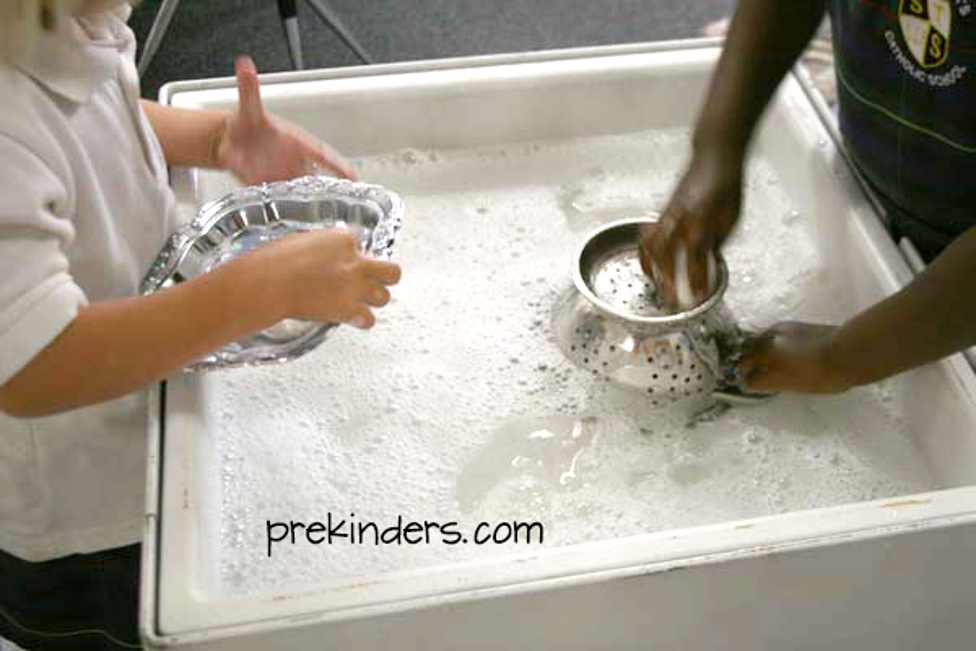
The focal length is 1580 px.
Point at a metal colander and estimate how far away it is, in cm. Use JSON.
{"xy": [644, 327], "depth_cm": 132.5}
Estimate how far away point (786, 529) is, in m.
1.14
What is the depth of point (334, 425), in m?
1.32
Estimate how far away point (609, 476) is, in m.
1.28
